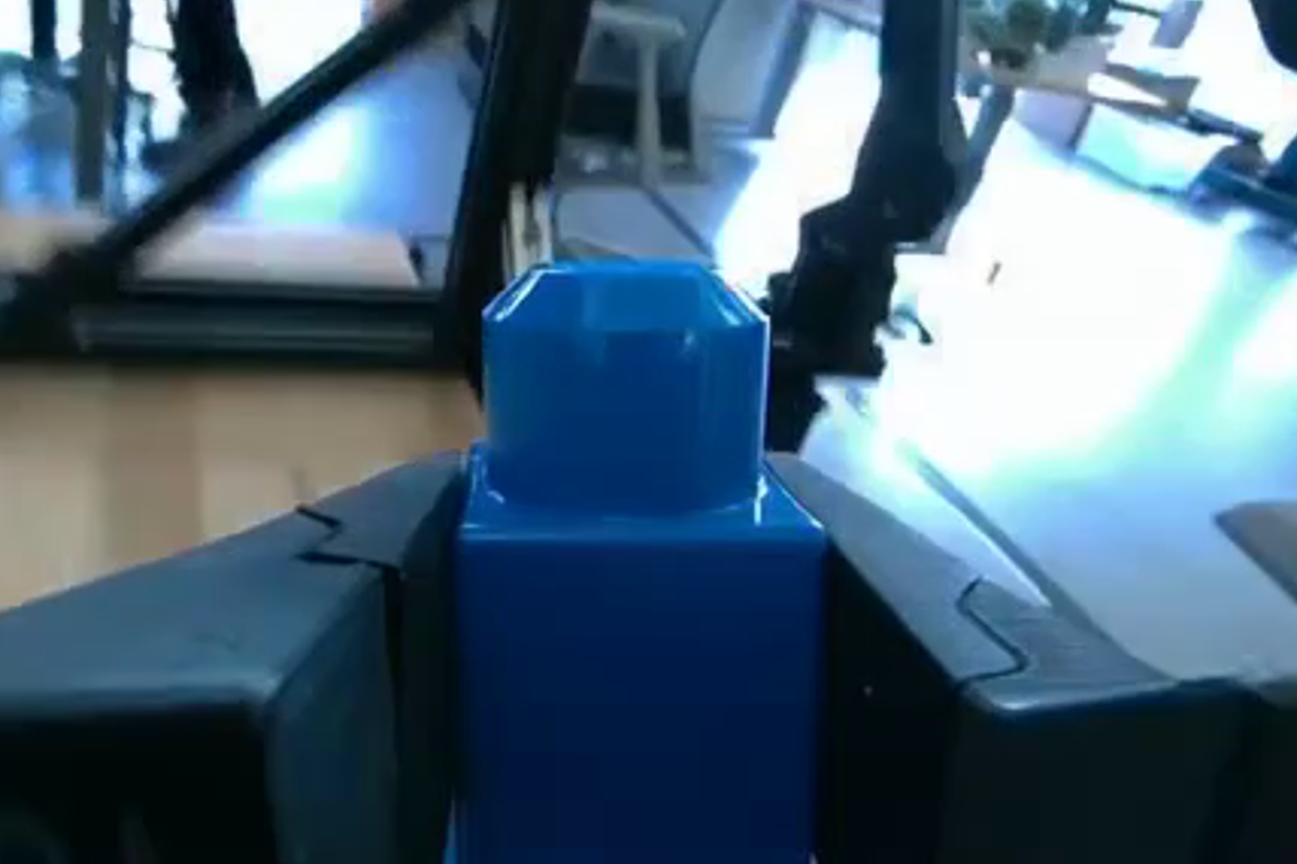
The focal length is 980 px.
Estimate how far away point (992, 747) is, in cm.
5.1
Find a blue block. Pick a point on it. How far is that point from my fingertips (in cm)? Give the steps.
Where the fingertips would meet: at (607, 507), depth ≈ 11.0 cm
Blue block: at (631, 525), depth ≈ 8.3 cm
Forward = object depth − fingertip depth = 8.3 − 11.0 = -2.7 cm
Right of the fingertips ≈ 0.0 cm
Down from the fingertips ≈ -0.3 cm
Distance = √(forward² + right² + down²) = √((-2.7)² + 0.0² + (-0.3)²) = 2.7 cm
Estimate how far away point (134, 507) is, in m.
0.395
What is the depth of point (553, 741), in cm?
8.1
